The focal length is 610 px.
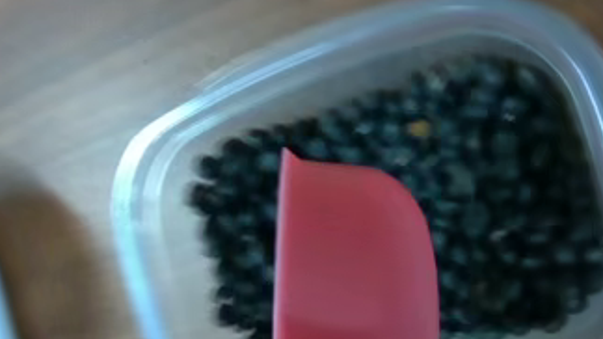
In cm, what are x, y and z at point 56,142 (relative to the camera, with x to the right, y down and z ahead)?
(-13.5, -1.5, 33.1)

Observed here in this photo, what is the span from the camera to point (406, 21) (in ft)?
0.54

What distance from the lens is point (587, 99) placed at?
0.14 m

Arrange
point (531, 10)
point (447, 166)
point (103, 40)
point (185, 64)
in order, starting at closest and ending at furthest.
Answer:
point (531, 10) < point (447, 166) < point (185, 64) < point (103, 40)

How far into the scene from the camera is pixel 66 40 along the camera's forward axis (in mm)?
322

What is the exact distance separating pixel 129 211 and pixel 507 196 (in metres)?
0.13

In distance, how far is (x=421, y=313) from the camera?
0.12m

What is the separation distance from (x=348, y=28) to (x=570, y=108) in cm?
6.8

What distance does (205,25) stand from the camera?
0.917 ft

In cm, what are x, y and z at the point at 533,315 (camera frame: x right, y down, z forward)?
(7.2, 4.6, 18.8)

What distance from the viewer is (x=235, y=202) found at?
0.741 ft

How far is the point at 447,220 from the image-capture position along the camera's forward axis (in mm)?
198

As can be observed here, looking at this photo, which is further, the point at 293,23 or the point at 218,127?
the point at 293,23

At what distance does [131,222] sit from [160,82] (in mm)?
102

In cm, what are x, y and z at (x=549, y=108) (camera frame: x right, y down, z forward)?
(7.2, -1.7, 17.9)

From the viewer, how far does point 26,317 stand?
0.35 m

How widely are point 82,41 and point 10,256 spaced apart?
0.14 metres

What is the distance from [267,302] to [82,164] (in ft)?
0.51

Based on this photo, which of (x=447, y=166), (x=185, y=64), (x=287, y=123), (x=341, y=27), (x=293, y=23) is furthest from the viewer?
(x=185, y=64)

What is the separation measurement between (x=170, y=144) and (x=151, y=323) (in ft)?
0.21

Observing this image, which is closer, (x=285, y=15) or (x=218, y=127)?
(x=218, y=127)

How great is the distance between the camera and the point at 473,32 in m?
0.16

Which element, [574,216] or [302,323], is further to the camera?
[574,216]
